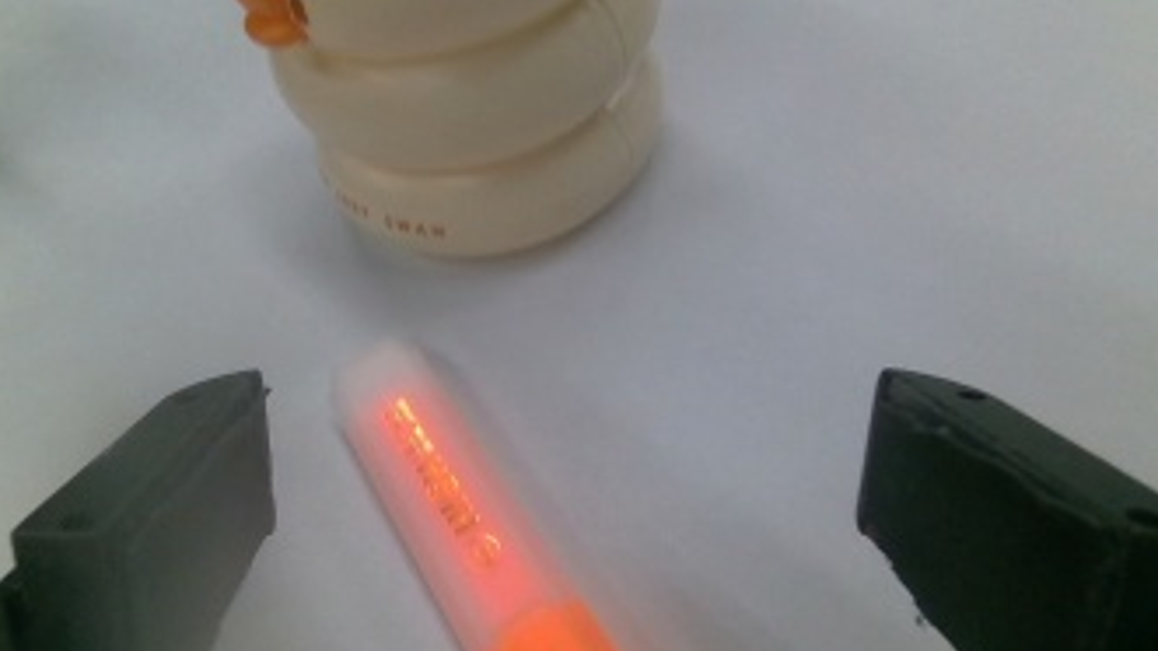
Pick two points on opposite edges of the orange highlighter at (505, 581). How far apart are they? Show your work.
Real size ~ 2.3 cm
Edge pixels: (448, 620), (544, 556)
Size in pixels = sqrt((544 - 448)**2 + (620 - 556)**2) = 115 px
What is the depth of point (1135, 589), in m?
0.062
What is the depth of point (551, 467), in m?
0.175
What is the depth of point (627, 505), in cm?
16.7
